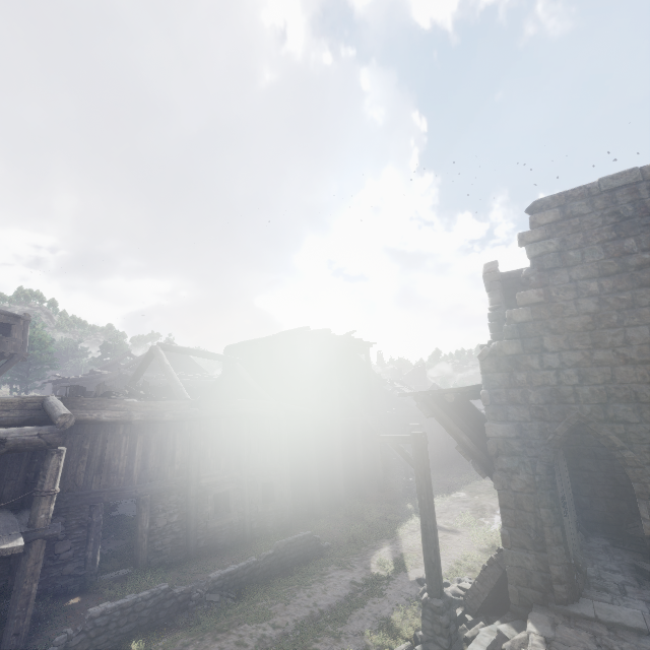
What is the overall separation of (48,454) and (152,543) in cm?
546

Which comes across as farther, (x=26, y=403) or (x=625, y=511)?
(x=625, y=511)

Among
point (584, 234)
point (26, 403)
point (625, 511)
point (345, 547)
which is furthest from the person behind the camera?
point (345, 547)

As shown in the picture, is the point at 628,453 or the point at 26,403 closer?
the point at 628,453

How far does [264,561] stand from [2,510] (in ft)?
24.9

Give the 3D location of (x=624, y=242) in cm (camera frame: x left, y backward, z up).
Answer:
(-699, -759, 193)

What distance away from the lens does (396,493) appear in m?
22.7

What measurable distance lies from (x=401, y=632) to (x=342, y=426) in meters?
16.7

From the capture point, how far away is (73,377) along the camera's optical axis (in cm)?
2908

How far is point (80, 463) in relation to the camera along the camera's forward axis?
34.2 ft

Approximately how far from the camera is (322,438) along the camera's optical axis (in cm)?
2244

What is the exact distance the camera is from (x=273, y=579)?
34.1 feet

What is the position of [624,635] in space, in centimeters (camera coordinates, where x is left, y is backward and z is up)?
(-587, -638, -609)

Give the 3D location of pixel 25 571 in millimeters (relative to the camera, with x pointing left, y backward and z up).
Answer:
(6949, -7551, -5722)

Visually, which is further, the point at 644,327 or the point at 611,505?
the point at 611,505

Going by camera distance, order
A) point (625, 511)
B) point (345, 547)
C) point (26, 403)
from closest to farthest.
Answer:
point (26, 403) < point (625, 511) < point (345, 547)

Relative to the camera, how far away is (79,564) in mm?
9891

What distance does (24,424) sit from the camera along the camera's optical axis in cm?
960

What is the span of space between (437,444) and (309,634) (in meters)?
26.2

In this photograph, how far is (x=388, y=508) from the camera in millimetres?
18844

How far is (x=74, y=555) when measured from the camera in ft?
32.3

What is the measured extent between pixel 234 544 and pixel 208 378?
834 inches

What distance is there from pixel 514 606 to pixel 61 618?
1134 cm
